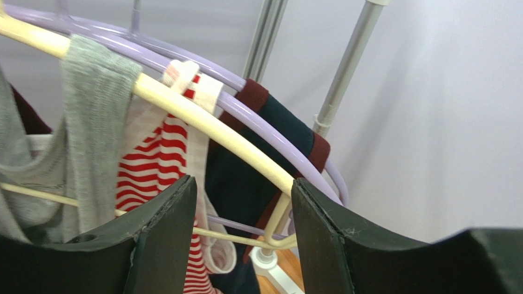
Question: Distance of the red-and-white striped garment located at (162,158) from the gripper fingertips? Use a full sentence.
Answer: The red-and-white striped garment located at (162,158) is located 5.8 centimeters from the end effector's fingertips.

Question: How far left/right must the TCP travel to sit in line with the grey garment located at (46,224)? Use a full sentence.
Answer: The off-center distance of the grey garment located at (46,224) from the gripper centerline is 14.8 centimeters to the left.

Question: How far does the hand have to reach forward to get level with the grey garment located at (46,224)? Use a full sentence.
Answer: The axial distance from the jaws to the grey garment located at (46,224) is 1.7 centimeters.

